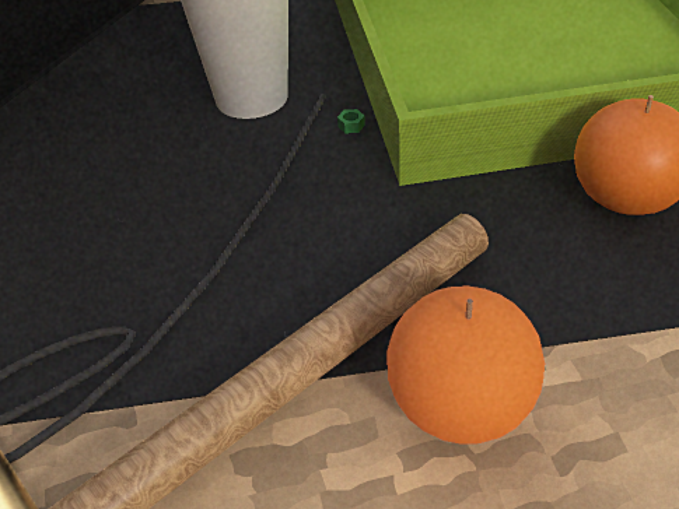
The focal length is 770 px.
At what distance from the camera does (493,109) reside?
1.472 feet

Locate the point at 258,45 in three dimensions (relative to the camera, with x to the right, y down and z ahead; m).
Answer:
(-0.053, -0.136, 0.495)

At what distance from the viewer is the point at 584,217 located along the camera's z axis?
0.45 metres

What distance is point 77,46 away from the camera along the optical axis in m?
0.62

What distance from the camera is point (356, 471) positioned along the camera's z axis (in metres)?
0.34

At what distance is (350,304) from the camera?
379 mm

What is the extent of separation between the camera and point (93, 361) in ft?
1.30

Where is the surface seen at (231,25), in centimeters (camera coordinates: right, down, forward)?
(-6.8, -14.4, 47.9)

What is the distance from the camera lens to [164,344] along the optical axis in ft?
1.32

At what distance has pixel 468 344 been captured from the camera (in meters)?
0.31

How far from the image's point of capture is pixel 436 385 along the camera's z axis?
1.025ft

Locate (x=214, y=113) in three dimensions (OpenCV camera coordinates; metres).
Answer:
(-0.089, -0.101, 0.546)
